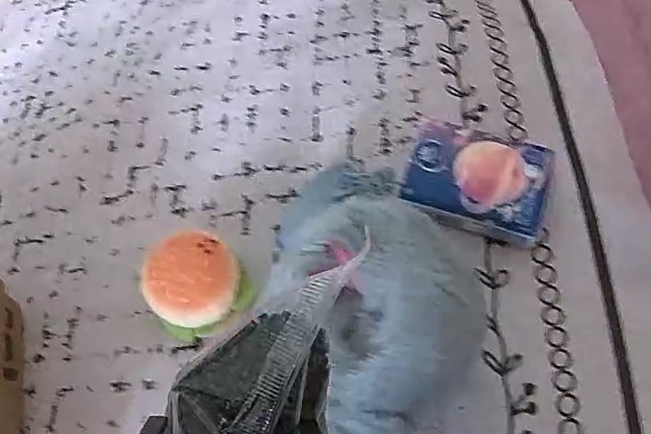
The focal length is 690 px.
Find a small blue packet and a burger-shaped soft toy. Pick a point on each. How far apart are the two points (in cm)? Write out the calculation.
Small blue packet: at (482, 181), depth: about 31.4 cm
Burger-shaped soft toy: at (195, 286), depth: about 32.5 cm
Difference across the image: about 14.5 cm
Depth difference = 32.5 - 31.4 = 1.1 cm
Total distance = sqrt(difference across the image^2 + depth difference^2) = sqrt(14.5^2 + 1.1^2) = 14.5 cm
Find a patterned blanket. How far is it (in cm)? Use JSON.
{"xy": [165, 74], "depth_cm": 47.0}
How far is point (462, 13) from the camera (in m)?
0.410
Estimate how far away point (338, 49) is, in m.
0.426
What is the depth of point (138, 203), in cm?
41.2
